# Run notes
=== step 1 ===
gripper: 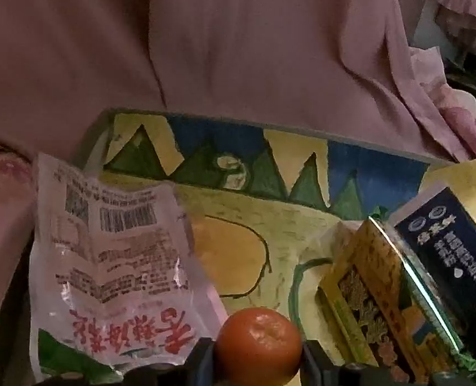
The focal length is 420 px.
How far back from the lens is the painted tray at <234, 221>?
Somewhere near 270 mm.
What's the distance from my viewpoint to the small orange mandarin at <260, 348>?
Maybe 128 mm.
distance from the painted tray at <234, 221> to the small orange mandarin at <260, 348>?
145 mm or so.
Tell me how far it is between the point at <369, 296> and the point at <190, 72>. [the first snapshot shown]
Estimated: 325 mm.
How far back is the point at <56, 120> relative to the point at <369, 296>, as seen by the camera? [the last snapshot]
The point at <56, 120> is 138 mm farther back.
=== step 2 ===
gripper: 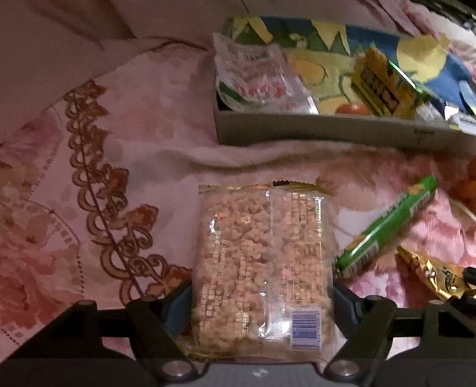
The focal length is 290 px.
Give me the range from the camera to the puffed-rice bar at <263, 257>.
Its depth is about 140 mm.
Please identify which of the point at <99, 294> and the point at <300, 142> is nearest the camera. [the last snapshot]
Closer: the point at <99, 294>
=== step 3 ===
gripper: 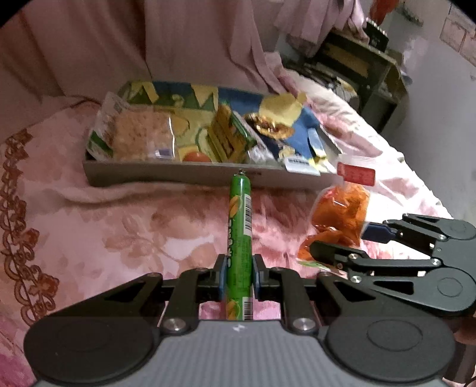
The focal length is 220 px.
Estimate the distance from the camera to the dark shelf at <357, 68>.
674 mm or so.
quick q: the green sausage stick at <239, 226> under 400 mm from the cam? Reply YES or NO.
YES
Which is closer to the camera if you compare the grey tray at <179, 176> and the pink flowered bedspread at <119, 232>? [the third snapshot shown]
Closer: the pink flowered bedspread
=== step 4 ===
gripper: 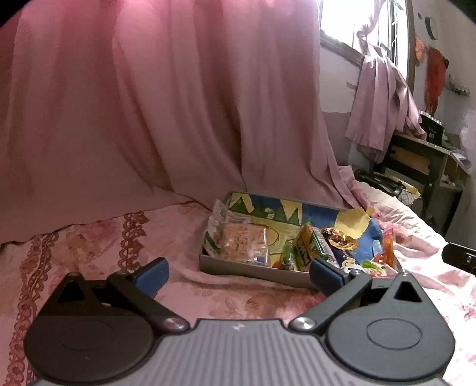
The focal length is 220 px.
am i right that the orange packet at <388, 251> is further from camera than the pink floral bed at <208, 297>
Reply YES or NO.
YES
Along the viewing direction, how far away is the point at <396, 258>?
Maybe 337 mm.
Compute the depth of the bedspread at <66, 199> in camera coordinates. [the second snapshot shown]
The depth is 202 mm.
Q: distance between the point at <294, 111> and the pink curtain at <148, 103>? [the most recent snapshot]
Looks like 409 mm.
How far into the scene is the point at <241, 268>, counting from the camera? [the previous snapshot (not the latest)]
It's about 137 mm away.
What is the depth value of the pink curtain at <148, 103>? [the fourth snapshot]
Somewhere near 403 mm.
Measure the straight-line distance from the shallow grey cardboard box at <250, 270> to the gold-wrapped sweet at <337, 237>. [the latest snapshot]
approx 225 mm
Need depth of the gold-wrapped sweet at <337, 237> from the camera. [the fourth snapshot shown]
I'd estimate 425 mm.
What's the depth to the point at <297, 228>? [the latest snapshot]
Its depth is about 472 mm.
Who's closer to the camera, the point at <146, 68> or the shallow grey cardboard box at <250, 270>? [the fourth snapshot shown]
It's the shallow grey cardboard box at <250, 270>.
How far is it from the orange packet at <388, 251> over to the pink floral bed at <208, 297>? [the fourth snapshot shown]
Roughly 326 mm in a straight line.
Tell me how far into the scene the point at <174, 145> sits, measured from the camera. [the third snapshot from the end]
The depth is 228 mm.
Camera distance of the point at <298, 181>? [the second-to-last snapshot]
About 271 mm.
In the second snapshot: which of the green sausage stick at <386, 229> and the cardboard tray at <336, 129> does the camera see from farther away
The more distant is the cardboard tray.
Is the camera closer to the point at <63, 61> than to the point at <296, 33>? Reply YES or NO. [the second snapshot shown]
YES
